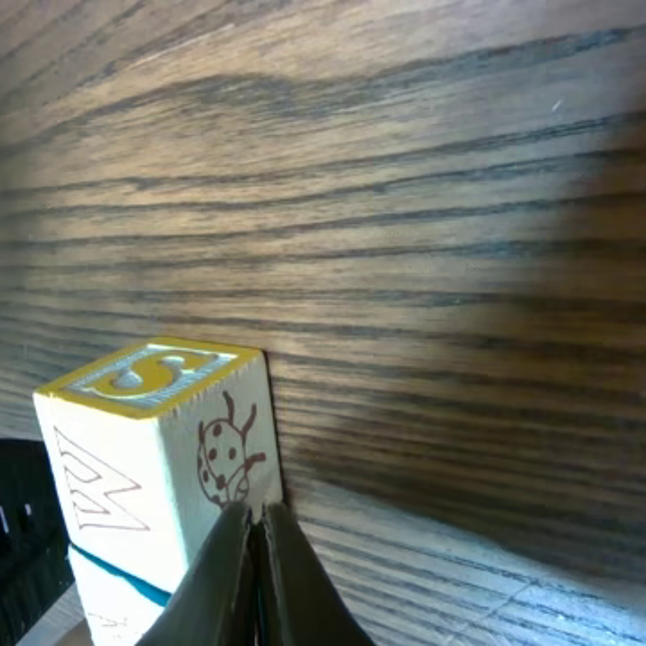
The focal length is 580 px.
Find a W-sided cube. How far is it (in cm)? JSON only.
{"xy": [157, 419], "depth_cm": 8.4}
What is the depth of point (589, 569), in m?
0.080
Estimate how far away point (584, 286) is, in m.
0.070
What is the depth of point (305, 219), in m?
0.090
